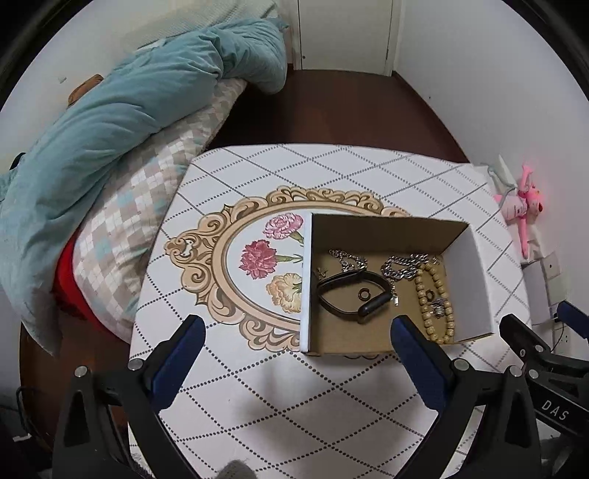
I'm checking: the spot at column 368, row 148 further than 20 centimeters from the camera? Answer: Yes.
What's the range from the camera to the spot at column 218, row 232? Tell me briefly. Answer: The spot at column 218, row 232 sits about 28.0 centimeters away.
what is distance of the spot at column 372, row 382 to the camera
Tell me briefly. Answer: Looks like 18.9 centimeters.
